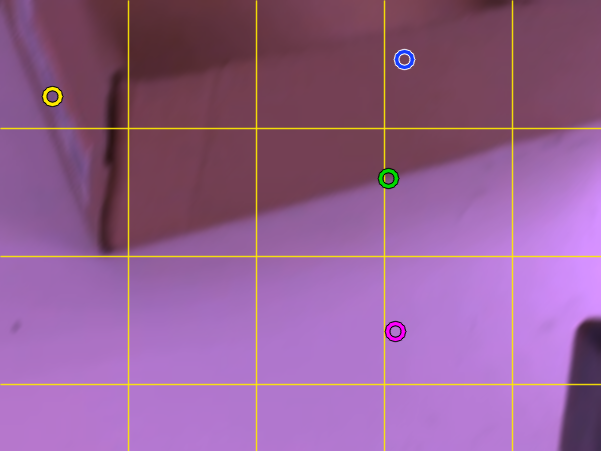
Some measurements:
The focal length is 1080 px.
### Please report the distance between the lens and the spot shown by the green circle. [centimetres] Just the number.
50.1

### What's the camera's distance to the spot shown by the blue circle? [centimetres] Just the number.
40.4

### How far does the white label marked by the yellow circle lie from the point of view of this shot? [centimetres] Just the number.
45.1

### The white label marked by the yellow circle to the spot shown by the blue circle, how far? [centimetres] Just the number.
15.2

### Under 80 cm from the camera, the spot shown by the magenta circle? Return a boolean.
true

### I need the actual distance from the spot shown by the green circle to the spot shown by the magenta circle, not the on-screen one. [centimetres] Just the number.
7.7

